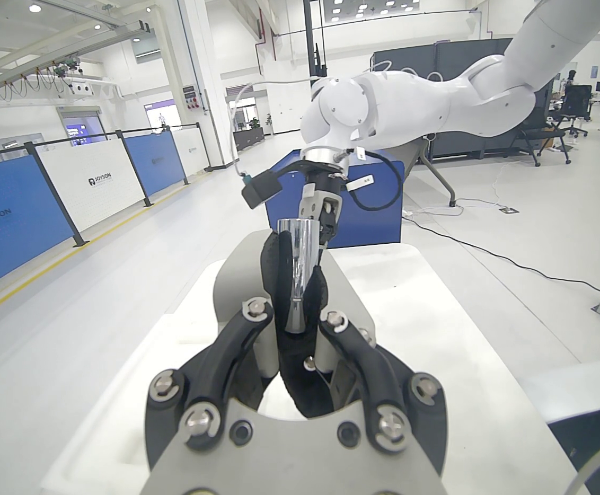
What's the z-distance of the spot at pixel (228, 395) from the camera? About 7.0 centimeters.
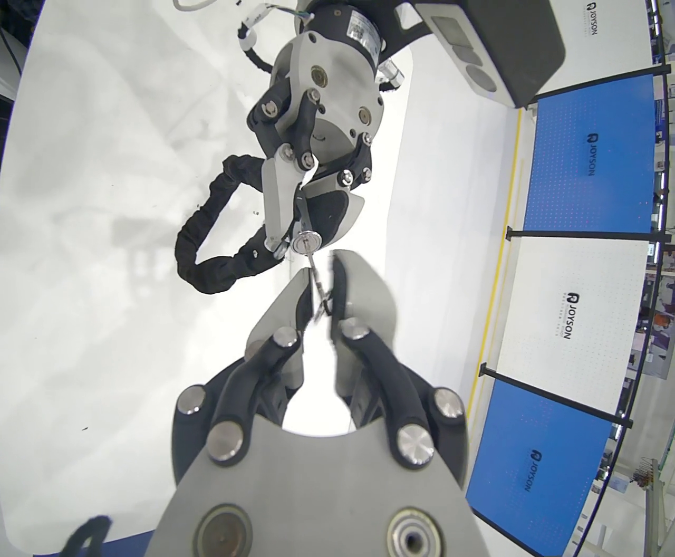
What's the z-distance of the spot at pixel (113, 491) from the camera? About 33.1 centimeters.
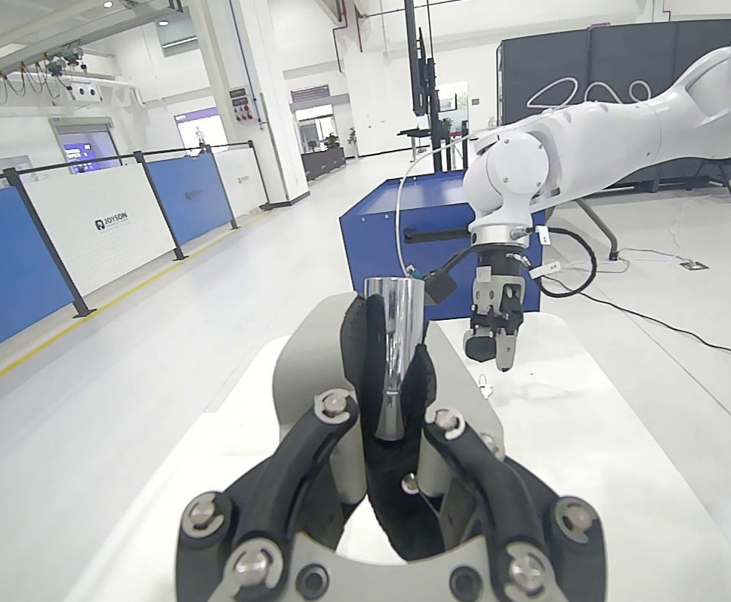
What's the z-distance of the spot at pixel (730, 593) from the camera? About 22.0 centimeters.
